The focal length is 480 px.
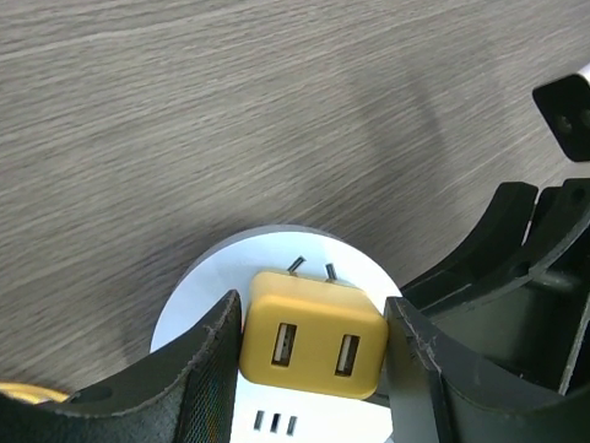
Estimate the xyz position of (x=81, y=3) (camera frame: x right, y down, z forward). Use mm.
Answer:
(-79, -81, 188)

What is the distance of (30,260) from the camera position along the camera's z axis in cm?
17.6

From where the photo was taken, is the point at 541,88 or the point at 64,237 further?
the point at 541,88

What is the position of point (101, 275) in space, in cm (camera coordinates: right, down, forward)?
(-7.4, 2.1, 18.8)

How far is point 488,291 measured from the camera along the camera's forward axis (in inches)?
6.60

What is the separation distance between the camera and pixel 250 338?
13.3cm

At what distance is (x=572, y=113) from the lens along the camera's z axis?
0.205 m

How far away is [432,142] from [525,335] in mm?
142

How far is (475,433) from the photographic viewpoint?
2.41 inches

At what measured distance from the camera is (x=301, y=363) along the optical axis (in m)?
0.133

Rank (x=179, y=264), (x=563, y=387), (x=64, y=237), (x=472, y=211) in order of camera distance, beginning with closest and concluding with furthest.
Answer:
1. (x=563, y=387)
2. (x=64, y=237)
3. (x=179, y=264)
4. (x=472, y=211)

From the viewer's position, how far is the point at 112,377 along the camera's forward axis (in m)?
0.086

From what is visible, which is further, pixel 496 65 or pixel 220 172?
pixel 496 65

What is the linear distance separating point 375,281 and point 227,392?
79 mm

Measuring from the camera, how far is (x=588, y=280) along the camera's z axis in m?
0.161

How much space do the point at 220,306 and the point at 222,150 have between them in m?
0.099

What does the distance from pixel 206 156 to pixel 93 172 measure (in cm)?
4.6

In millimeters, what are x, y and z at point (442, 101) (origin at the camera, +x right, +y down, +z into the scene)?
(89, -73, 289)

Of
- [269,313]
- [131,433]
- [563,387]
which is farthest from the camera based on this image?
[563,387]

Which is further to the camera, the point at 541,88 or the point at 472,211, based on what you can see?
the point at 472,211

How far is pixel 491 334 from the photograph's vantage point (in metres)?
0.173

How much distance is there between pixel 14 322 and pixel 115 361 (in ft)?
0.125

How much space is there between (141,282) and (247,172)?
66 millimetres
